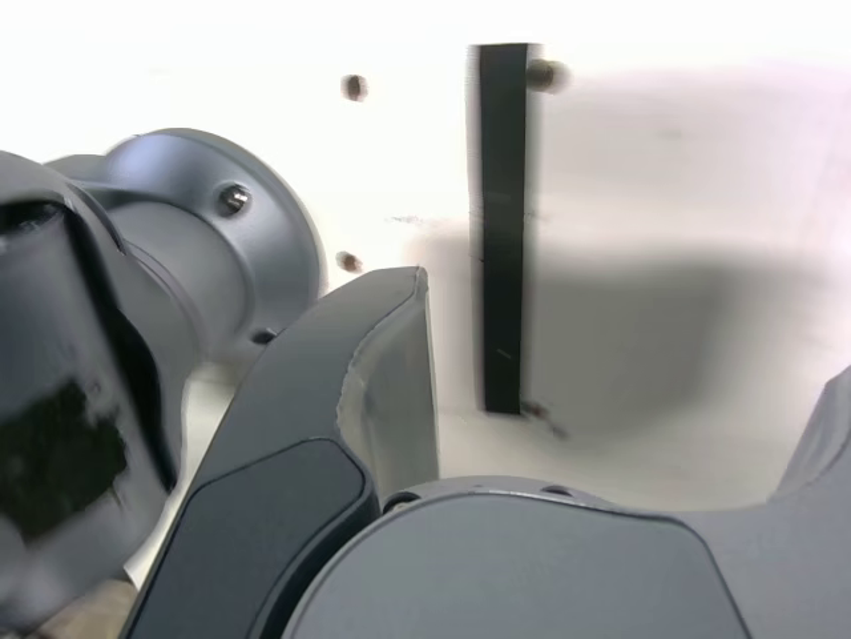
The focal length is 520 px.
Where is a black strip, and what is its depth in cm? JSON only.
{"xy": [500, 63], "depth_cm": 16.3}
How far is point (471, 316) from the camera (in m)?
0.213
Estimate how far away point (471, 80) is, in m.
0.167
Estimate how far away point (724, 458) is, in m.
0.219
